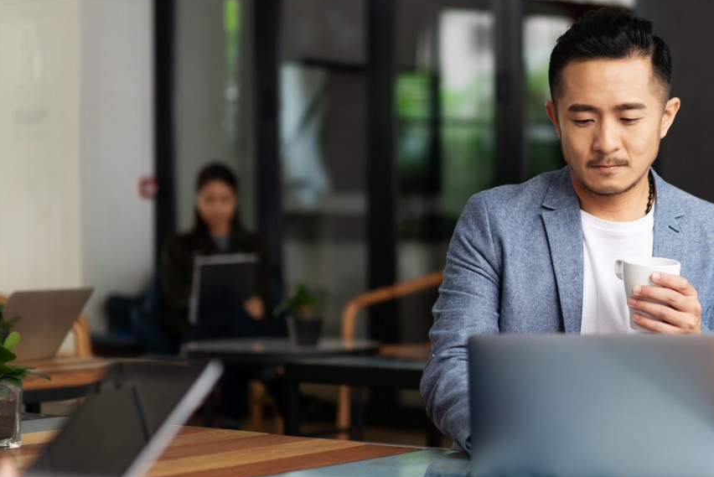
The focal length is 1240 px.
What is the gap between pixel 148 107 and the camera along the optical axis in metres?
7.73

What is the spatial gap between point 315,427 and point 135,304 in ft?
4.40

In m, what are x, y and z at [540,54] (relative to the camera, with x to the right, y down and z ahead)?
(0.92, -0.91, 6.17)

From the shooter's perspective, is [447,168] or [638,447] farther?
[447,168]

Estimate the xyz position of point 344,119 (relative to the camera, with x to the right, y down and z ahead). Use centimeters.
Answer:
(-7, -66, 688)

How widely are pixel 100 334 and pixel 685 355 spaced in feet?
19.8

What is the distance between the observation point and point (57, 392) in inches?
122

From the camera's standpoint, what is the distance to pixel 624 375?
55.9 inches

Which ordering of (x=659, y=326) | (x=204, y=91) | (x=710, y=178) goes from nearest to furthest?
(x=659, y=326)
(x=710, y=178)
(x=204, y=91)

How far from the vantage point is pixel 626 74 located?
2178mm

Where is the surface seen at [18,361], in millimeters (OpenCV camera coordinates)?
(-920, 334, 3368)

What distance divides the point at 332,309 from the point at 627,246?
4802mm

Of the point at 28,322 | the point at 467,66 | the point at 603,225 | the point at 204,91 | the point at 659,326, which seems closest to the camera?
the point at 659,326

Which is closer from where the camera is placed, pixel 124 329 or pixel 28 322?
pixel 28 322

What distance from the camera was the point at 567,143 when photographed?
2.23 m

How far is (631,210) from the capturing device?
7.61 ft

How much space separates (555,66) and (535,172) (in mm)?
4002

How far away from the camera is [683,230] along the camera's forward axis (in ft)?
7.46

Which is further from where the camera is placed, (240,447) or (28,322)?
(28,322)

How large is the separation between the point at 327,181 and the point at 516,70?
54.7 inches

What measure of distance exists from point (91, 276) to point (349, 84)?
1.95 meters

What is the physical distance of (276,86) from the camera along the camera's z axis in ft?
23.5

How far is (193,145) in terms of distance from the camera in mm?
7625
